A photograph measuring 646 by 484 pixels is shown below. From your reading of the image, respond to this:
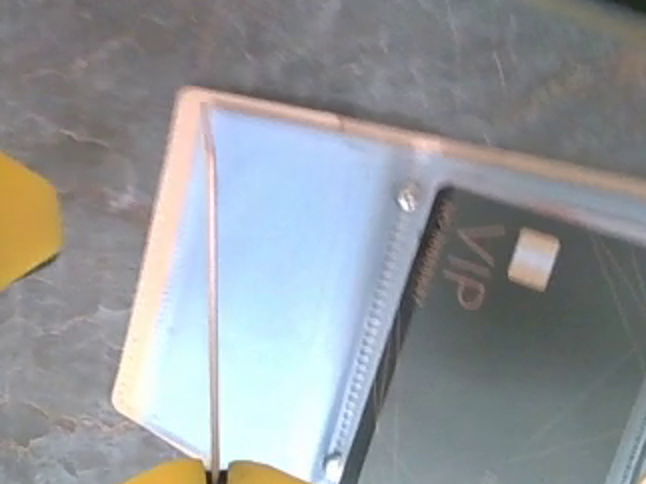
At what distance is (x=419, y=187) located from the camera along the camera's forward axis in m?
0.193

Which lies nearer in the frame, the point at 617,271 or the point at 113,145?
the point at 617,271

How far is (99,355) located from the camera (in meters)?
0.255

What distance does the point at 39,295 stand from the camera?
0.890 ft

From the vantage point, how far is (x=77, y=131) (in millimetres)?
263

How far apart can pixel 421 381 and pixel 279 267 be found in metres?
0.048

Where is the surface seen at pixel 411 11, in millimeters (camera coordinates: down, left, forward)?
(-59, -22, 202)

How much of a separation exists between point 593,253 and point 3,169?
0.400ft

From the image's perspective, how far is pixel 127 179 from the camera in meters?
0.251

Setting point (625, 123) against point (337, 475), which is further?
point (337, 475)

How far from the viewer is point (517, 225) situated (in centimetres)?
18.0

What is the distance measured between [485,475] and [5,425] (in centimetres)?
18.2

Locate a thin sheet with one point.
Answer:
[213, 317]

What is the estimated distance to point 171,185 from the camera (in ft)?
0.775

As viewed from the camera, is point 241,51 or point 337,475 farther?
point 241,51

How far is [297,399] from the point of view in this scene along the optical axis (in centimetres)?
20.7

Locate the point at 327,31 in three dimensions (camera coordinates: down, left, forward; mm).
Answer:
(-58, -1, 214)
